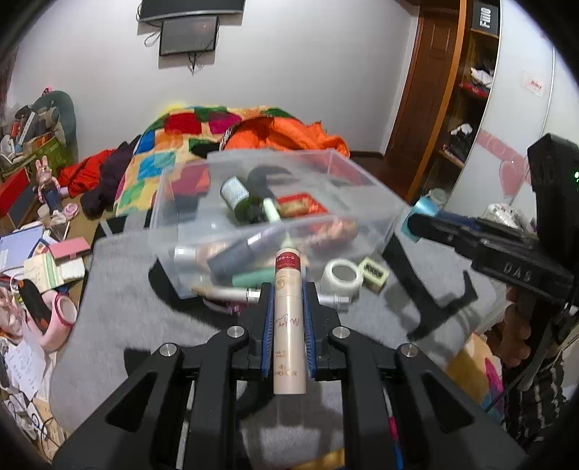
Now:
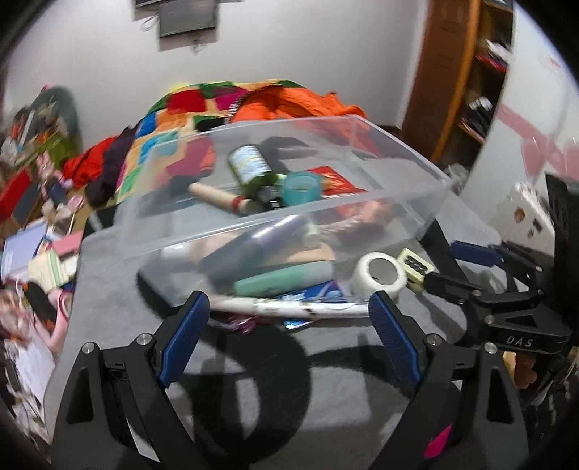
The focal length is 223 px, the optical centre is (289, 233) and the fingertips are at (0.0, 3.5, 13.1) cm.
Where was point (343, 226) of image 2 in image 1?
[315, 239]
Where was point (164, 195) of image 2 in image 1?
[172, 208]
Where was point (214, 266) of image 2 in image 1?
[217, 264]
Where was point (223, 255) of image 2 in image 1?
[223, 256]
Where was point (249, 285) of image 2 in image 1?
[242, 281]
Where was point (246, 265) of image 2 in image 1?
[241, 264]
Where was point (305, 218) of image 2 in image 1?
[285, 231]
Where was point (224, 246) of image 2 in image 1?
[223, 249]
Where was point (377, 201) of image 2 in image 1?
[343, 221]
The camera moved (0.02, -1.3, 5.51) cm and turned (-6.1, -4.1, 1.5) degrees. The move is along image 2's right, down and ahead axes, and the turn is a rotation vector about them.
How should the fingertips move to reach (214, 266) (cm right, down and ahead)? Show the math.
In image 1: (217, 264)
Lens distortion: small
With the camera's turn undone = (217, 264) rotated by (6.1, 4.1, -1.5) degrees = (235, 241)
Disparity in y = 241 - 266 = -25 px
Pixels from centre = 241 - 233 = 8 px
Depth = (focal length · move down - pixels from centre · move ahead) / disparity = (223 · (-1.3) - 8 · 5.51) / (-25) = (-289.9 - 44.08) / (-25) = -333.98 / (-25) = 13.4 cm
Right of the camera ≈ -4.8 cm
Down from the camera ≈ 2.1 cm
Offset = (right, down, depth) - fingertips = (-4.8, 2.1, 13.4) - (0.0, 3.5, 13.1) = (-4.8, -1.4, 0.3) cm
Between the fingers? maybe
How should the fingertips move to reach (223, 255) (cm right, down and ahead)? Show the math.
In image 1: (223, 256)
Lens distortion: small
With the camera's turn undone = (223, 256) rotated by (6.1, 4.1, -1.5) degrees = (241, 233)
Disparity in y = 233 - 255 = -22 px
Pixels from centre = 233 - 233 = 0 px
Depth = (focal length · move down - pixels from centre · move ahead) / disparity = (223 · (-1.3) - 0 · 5.51) / (-22) = (-289.9 - 0) / (-22) = -289.9 / (-22) = 13.2 cm
Right of the camera ≈ -4.1 cm
Down from the camera ≈ 1.4 cm
Offset = (right, down, depth) - fingertips = (-4.1, 1.4, 13.2) - (0.0, 3.5, 13.1) = (-4.1, -2.1, 0.1) cm
Between the fingers? no
